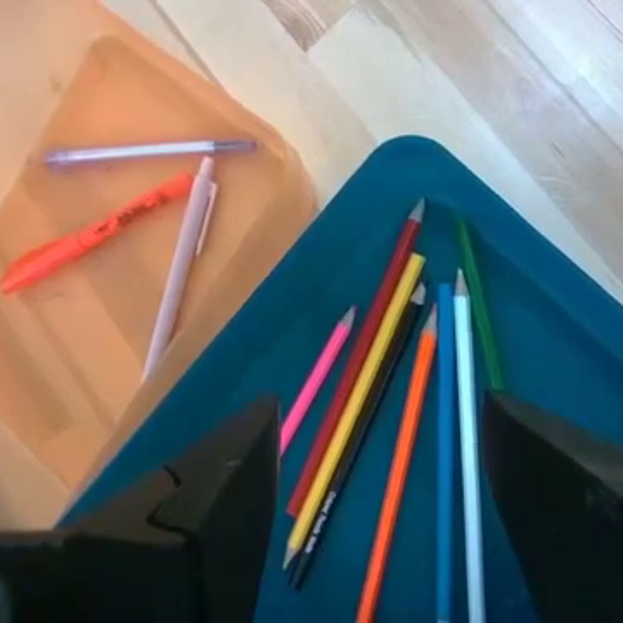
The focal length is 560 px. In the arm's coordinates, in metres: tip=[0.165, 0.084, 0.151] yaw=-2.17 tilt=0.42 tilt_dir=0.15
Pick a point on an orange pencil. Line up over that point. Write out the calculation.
Orange pencil: pixel (423, 362)
Where the gripper would land: (448, 337)
Gap right in the image ≈ -0.012 m
Gap up in the image ≈ -0.012 m
Image right, in the arm's axes = (cos(yaw), sin(yaw)) = (cos(-2.17), sin(-2.17)) = (-0.564, -0.826)
Image up, in the arm's axes = (-sin(yaw), cos(yaw)) = (0.826, -0.564)
Move = gap right * image right + gap up * image up = -0.012 * (-0.564, -0.826) + (-0.012) * (0.826, -0.564) = (-0.003, 0.017) m
New position = tip + move = (0.165, 0.084) + (-0.003, 0.017) = (0.162, 0.101) m
Distance to move = sqrt((-0.003)^2 + 0.017^2) = 0.017 m
Lined up to begin with (within 0.02 m)? 0.017 < 0.02, so yes
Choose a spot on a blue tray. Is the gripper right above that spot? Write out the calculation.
Blue tray: pixel (592, 366)
Where the gripper would land: (448, 337)
Gap right in the image ≈ 0.063 m
Gap up in the image ≈ -0.013 m
Image right, in the arm's axes = (cos(yaw), sin(yaw)) = (cos(-2.17), sin(-2.17)) = (-0.564, -0.826)
Image up, in the arm's axes = (-sin(yaw), cos(yaw)) = (0.826, -0.564)
Move = gap right * image right + gap up * image up = 0.063 * (-0.564, -0.826) + (-0.013) * (0.826, -0.564) = (-0.046, -0.045) m
New position = tip + move = (0.165, 0.084) + (-0.046, -0.045) = (0.119, 0.039) m
Distance to move = sqrt((-0.046)^2 + (-0.045)^2) = 0.064 m
Lined up (within 0.02 m)? 0.064 >= 0.02, so no
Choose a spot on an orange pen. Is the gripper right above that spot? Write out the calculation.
Orange pen: pixel (70, 248)
Where the gripper would land: (448, 337)
Gap right in the image ≈ -0.213 m
Gap up in the image ≈ 0.046 m
Image right, in the arm's axes = (cos(yaw), sin(yaw)) = (cos(-2.17), sin(-2.17)) = (-0.564, -0.826)
Image up, in the arm's axes = (-sin(yaw), cos(yaw)) = (0.826, -0.564)
Move = gap right * image right + gap up * image up = -0.213 * (-0.564, -0.826) + 0.046 * (0.826, -0.564) = (0.158, 0.150) m
New position = tip + move = (0.165, 0.084) + (0.158, 0.150) = (0.323, 0.234) m
Distance to move = sqrt(0.158^2 + 0.150^2) = 0.218 m
Lined up (within 0.02 m)? 0.218 >= 0.02, so no
